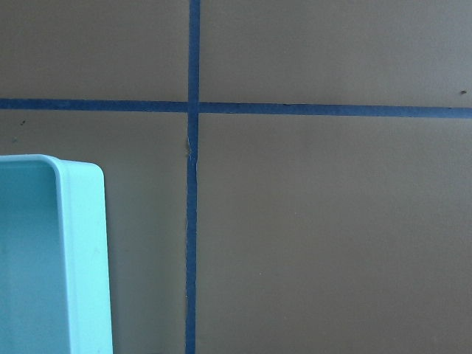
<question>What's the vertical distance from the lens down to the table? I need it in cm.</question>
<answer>33.2</answer>
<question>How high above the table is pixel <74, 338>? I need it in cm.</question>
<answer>9.3</answer>
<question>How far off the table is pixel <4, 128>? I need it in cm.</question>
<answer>0.0</answer>
